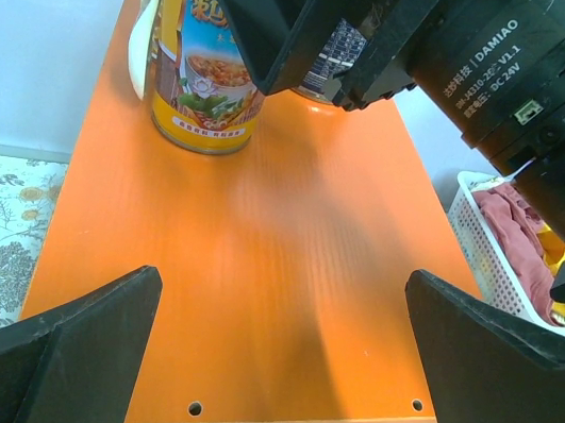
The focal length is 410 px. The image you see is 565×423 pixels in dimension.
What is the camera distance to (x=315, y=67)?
0.31 meters

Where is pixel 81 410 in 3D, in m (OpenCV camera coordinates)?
(-0.048, 0.048, 0.097)

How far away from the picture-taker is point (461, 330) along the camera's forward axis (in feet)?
0.32

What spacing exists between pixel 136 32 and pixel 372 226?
0.17 metres

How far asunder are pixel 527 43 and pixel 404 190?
17.7 cm

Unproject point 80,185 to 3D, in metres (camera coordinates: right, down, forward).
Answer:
(-0.100, -0.013, 0.205)

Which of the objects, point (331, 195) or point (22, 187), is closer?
point (331, 195)

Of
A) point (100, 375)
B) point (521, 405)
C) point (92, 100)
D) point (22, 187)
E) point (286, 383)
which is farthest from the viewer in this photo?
point (22, 187)

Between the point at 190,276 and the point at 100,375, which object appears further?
the point at 190,276

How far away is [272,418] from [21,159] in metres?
0.64

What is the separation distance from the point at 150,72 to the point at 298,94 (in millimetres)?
123

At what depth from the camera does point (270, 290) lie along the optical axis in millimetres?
200

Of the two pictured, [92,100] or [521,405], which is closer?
[521,405]

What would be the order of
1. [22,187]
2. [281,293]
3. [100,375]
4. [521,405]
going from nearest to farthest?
[521,405], [100,375], [281,293], [22,187]

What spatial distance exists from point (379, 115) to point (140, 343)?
0.28 m

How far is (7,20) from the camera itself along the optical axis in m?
0.52

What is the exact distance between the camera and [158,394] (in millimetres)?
153

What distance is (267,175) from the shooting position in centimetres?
25.3

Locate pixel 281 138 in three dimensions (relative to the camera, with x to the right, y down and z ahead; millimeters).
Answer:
(-1, -49, 282)

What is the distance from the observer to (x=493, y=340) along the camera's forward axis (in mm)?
82

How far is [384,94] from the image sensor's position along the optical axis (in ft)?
0.52

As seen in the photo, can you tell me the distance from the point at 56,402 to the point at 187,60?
168 mm

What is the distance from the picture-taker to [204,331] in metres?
0.18
